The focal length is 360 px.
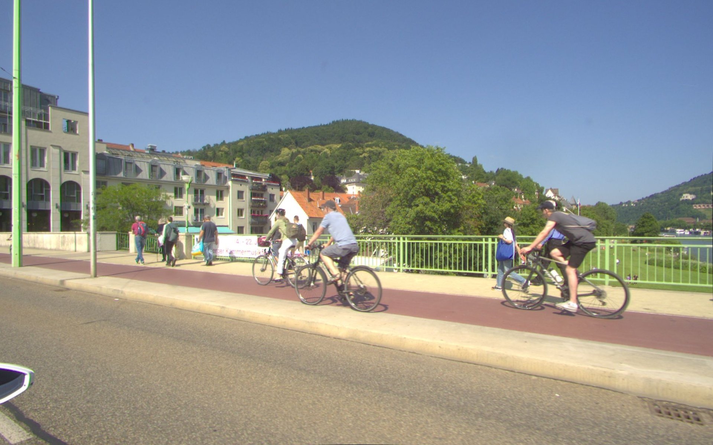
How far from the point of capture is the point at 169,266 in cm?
1256

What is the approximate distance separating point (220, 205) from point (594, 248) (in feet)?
188

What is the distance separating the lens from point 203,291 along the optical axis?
25.9ft

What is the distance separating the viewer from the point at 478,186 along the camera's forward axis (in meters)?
37.0

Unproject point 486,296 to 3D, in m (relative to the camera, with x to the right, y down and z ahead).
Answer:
(2.49, 1.25, 7.01)

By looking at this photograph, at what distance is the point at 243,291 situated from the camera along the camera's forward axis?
7.79 meters

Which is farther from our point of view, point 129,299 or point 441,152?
point 441,152

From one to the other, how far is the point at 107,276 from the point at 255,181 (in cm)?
5581

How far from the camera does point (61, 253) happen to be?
18827 mm

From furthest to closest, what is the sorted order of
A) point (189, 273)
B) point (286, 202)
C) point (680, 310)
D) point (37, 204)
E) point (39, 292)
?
point (286, 202)
point (37, 204)
point (189, 273)
point (39, 292)
point (680, 310)

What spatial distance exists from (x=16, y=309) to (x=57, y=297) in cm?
127

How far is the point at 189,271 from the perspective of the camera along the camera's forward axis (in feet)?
37.0

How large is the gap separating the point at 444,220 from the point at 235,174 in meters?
38.6

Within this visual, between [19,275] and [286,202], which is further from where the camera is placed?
[286,202]

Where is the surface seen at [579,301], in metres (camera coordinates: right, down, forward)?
(3.36, 1.04, 5.50)

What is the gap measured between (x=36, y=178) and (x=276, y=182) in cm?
3329

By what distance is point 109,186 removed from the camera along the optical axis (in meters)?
45.9

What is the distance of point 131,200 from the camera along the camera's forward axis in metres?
38.8

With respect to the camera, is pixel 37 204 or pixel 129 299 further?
pixel 37 204

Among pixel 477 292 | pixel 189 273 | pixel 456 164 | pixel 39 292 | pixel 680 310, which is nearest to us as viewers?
pixel 680 310

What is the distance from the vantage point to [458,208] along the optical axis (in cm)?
3206

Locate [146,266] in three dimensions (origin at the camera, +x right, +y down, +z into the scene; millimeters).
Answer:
(-7333, 1248, 12679)

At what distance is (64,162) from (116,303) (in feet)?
147
